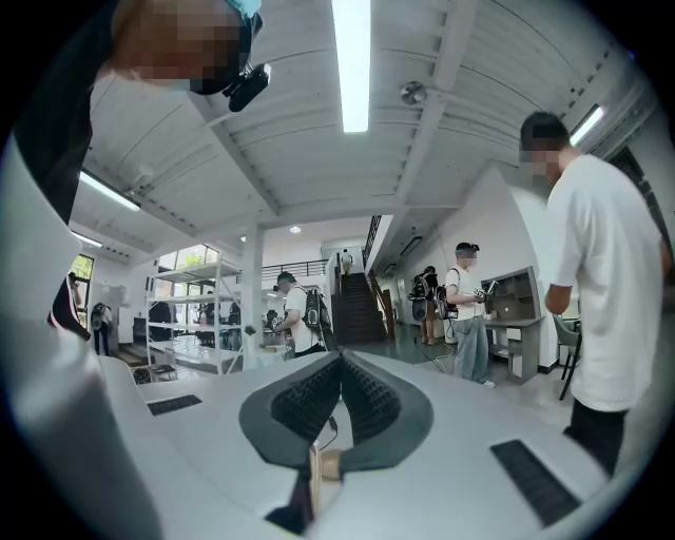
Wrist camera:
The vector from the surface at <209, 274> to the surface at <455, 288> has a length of 367cm.
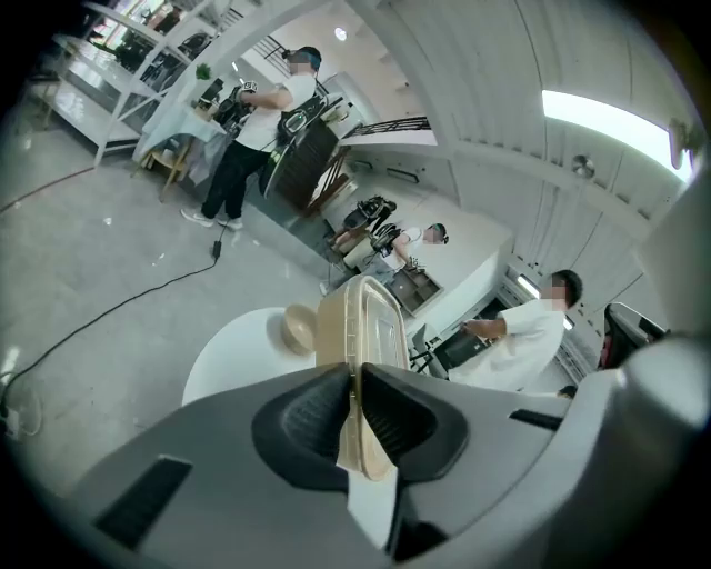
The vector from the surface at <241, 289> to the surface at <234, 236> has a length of 72cm.
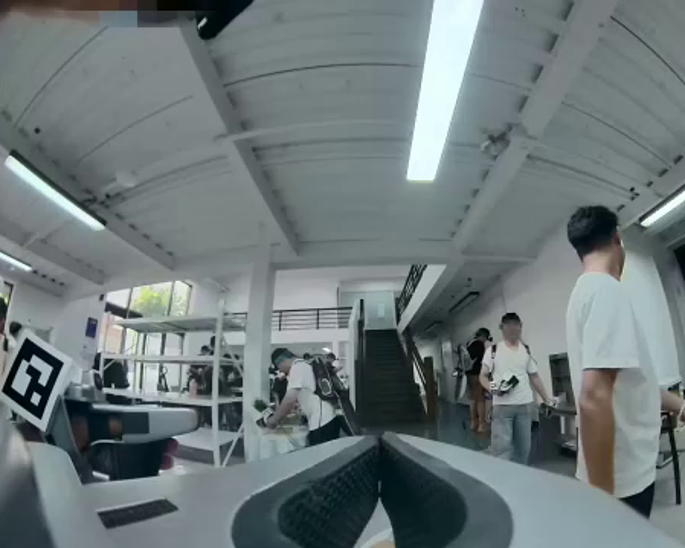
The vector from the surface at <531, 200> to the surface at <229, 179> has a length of 326cm.
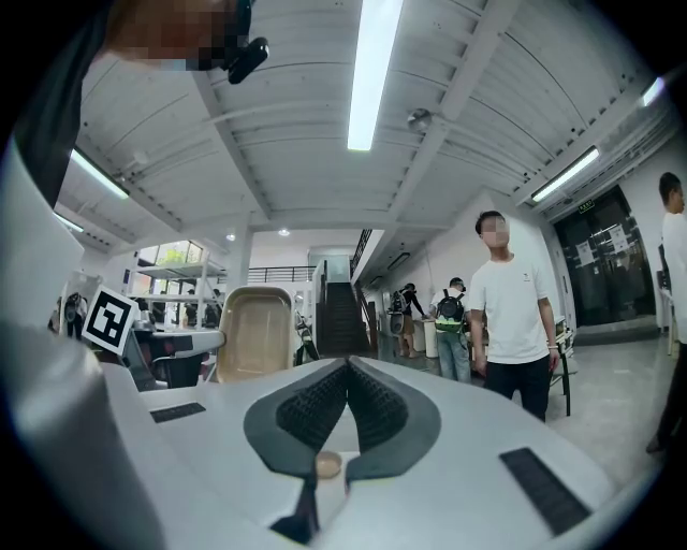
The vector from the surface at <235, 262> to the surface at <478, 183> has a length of 418cm.
